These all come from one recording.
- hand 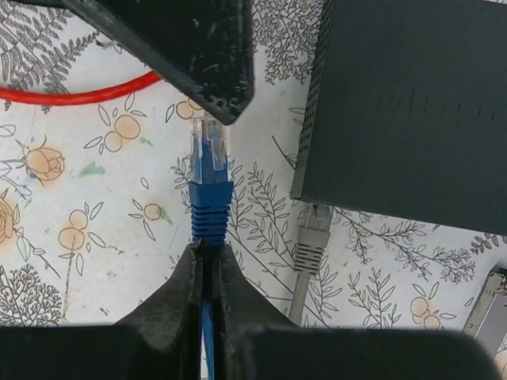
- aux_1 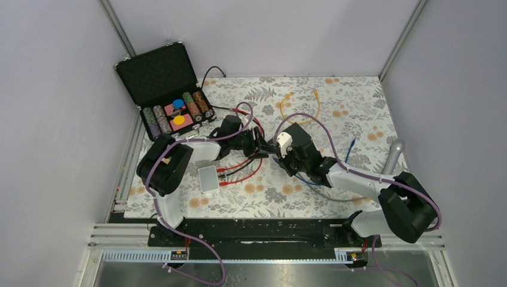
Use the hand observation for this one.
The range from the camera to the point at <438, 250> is 8.4 inches.
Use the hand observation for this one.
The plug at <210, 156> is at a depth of 5.2 inches.
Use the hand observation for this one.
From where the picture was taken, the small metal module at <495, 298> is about 8.1 inches away.
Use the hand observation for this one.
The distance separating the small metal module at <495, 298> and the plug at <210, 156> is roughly 6.3 inches.
